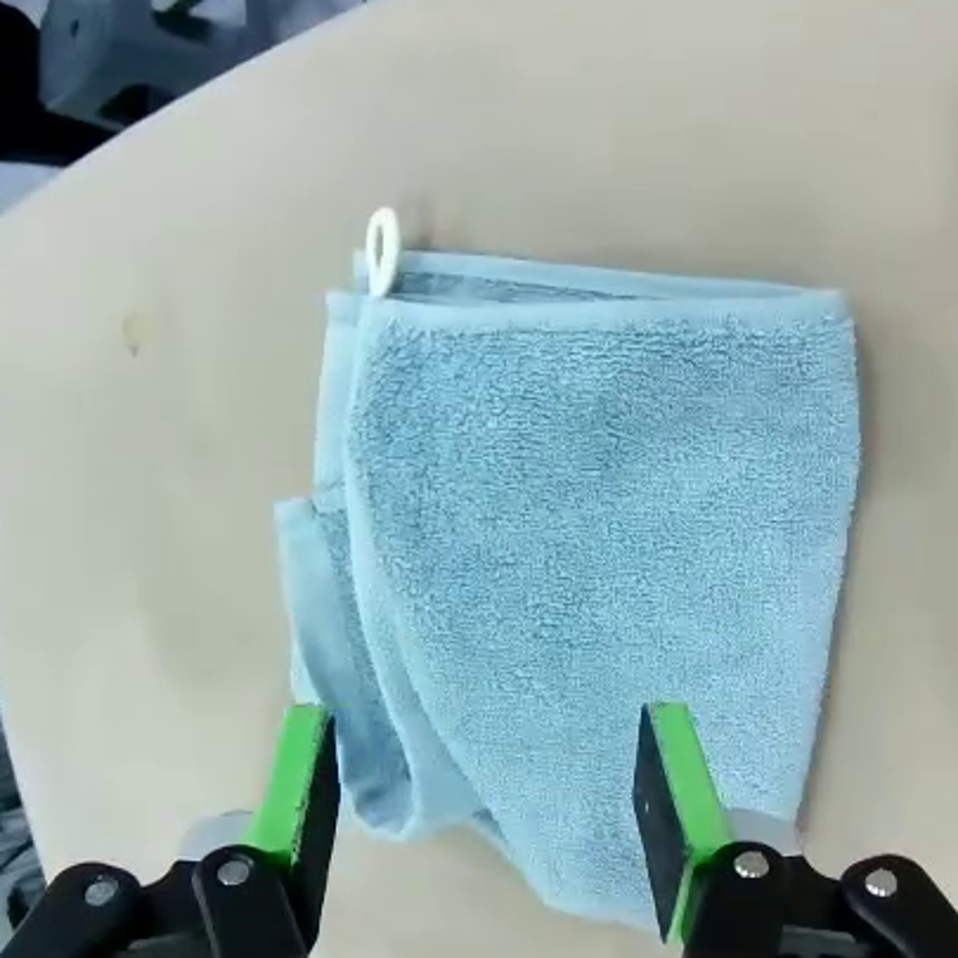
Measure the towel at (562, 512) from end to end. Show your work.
Physical span ≈ 17.5 cm
Edges: (510, 857), (600, 271)
Span in the image = √((600 − 510)² + (857 − 271)²) = 593 px
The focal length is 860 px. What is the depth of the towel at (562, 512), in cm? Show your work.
Depth = focal length × physical span ÷ span in the image = 860 × 17.5 ÷ 593 = 25.4 cm
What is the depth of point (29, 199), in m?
0.443
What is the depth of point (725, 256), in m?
0.217
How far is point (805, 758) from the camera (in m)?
0.213
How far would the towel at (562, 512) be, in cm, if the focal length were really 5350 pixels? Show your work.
Depth = focal length × physical span ÷ span in the image = 5350 × 17.5 ÷ 593 = 157.9 cm
